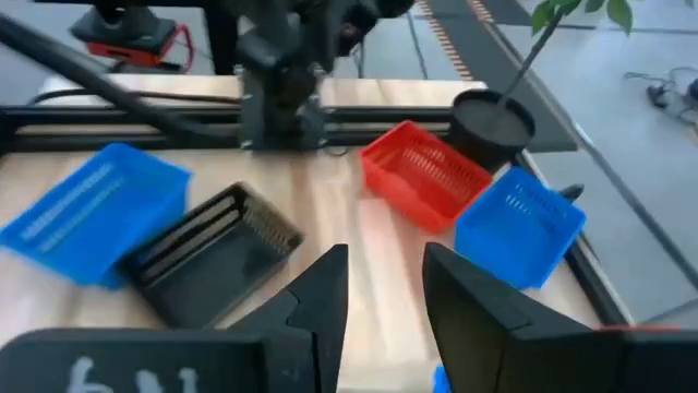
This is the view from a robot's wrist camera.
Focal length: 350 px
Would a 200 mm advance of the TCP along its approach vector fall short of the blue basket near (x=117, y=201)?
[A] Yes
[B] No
A
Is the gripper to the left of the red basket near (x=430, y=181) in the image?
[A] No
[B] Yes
B
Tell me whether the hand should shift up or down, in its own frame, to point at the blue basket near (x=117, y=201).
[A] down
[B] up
A
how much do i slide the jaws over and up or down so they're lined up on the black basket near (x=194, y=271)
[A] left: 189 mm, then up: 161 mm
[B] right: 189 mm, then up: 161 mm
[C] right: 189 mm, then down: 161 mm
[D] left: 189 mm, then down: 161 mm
D
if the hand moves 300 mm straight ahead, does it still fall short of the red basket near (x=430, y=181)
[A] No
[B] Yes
B
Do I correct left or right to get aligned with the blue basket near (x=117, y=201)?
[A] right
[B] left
B
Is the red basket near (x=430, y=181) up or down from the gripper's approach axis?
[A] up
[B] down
B
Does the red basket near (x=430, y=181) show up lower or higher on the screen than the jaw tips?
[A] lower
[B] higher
B
